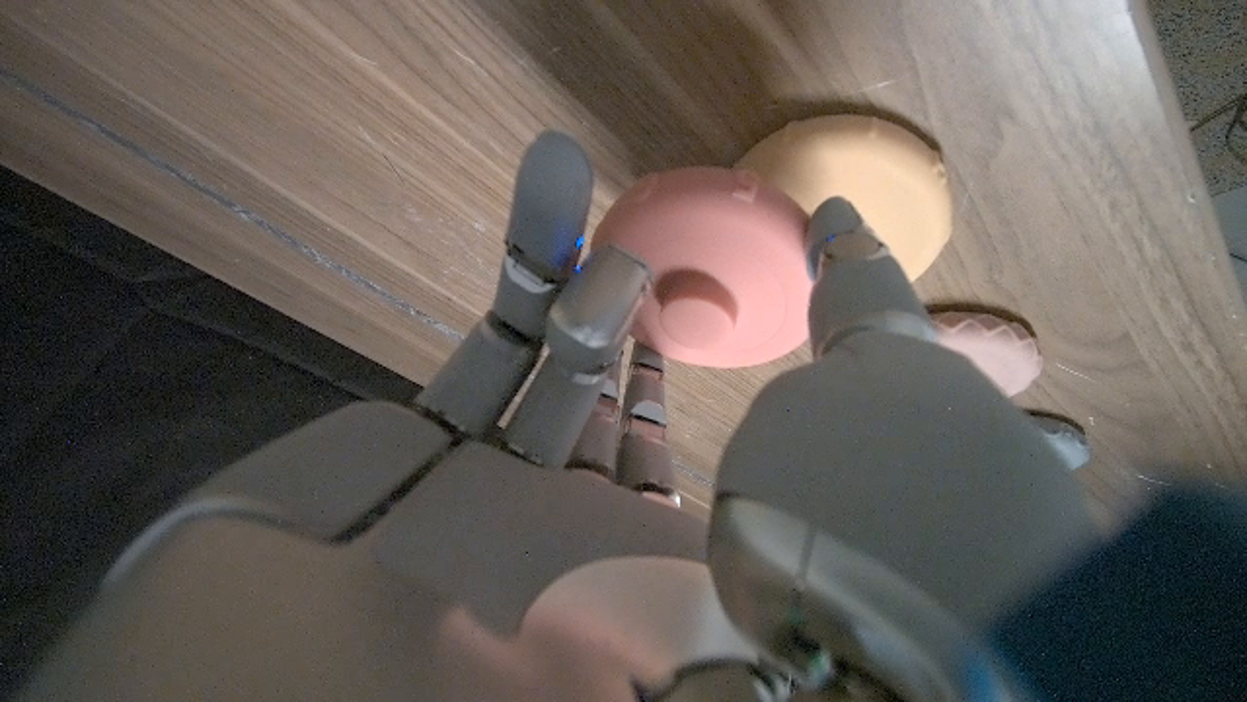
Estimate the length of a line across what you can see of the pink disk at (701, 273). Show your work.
Real size ≈ 5.8 cm
Endpoints: (701, 168), (701, 365)
Apparent size = 365 − 168 = 197 px
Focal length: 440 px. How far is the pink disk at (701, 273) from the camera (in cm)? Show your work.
Distance = focal length × real size ÷ apparent size = 440 × 5.8 ÷ 197 = 13.0 cm
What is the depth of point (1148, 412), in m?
0.234
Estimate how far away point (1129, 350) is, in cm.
20.5
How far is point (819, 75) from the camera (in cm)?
15.2
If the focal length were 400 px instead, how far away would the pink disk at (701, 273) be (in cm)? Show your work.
Distance = focal length × real size ÷ apparent size = 400 × 5.8 ÷ 197 = 11.8 cm
